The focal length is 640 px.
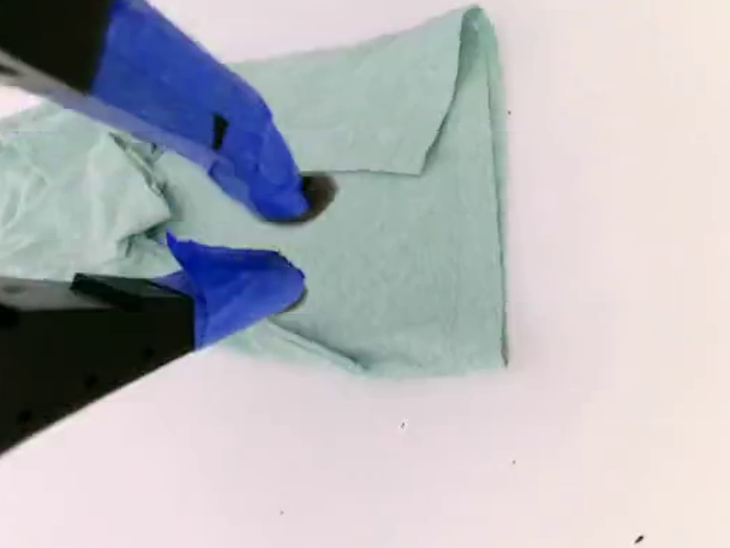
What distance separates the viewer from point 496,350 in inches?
10.28

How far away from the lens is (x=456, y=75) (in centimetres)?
27.5

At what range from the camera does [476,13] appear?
0.915 ft

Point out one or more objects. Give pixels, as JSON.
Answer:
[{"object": "shirt", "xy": [405, 254]}]

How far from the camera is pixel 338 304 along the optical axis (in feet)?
0.961

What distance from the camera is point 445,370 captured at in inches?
10.61

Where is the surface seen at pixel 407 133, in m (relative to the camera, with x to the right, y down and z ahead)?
(0.019, -0.062, 0.283)

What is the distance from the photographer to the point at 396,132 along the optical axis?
286mm

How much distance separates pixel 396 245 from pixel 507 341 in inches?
2.49

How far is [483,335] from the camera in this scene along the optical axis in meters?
0.264

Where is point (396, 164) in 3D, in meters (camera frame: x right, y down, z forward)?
(0.014, -0.049, 0.284)

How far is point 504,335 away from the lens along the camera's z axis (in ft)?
0.864
